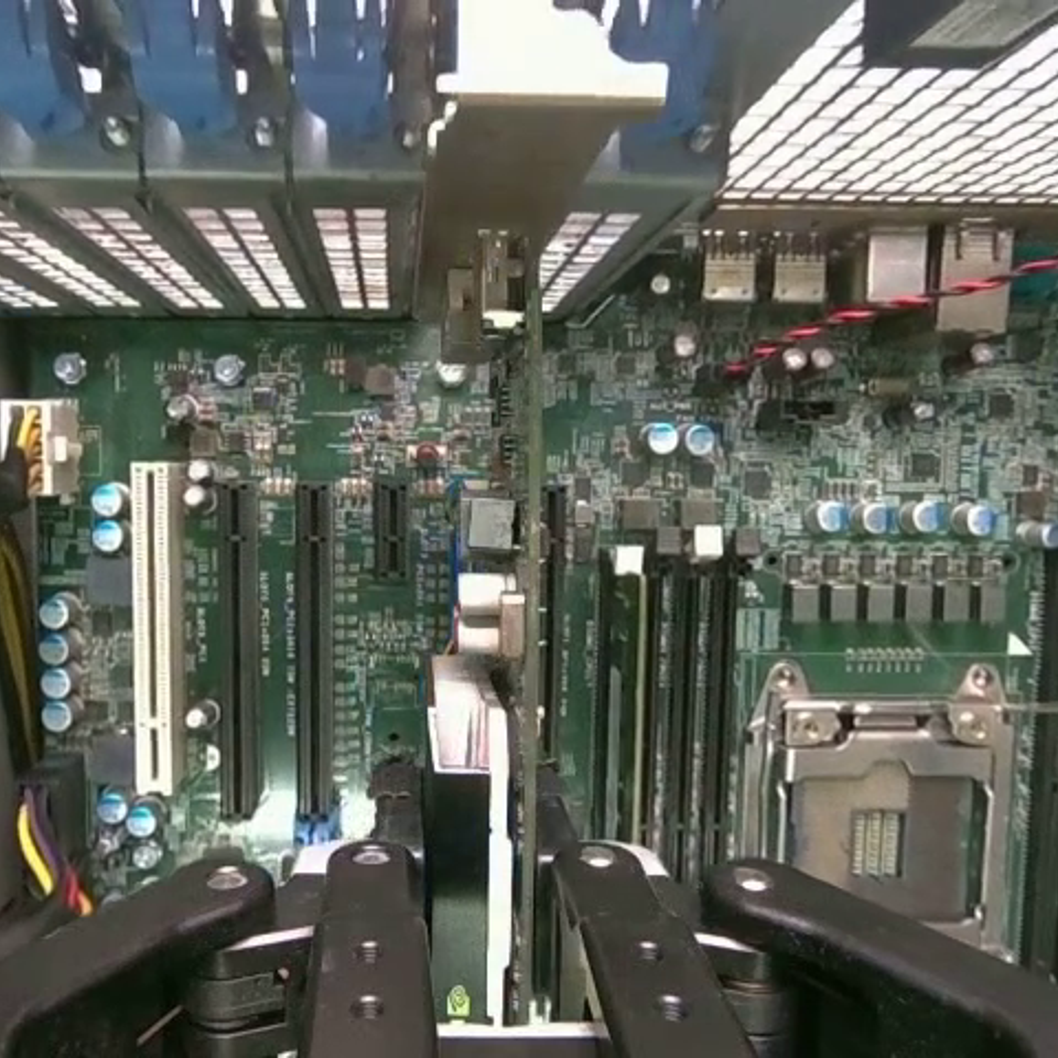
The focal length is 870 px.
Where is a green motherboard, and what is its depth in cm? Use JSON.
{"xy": [311, 422], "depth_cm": 23.0}
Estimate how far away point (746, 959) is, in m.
0.10
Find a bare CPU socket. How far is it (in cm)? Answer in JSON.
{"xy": [871, 818], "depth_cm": 23.9}
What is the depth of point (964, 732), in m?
0.23
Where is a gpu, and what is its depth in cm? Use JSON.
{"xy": [474, 818], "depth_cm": 11.6}
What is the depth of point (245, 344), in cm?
22.8
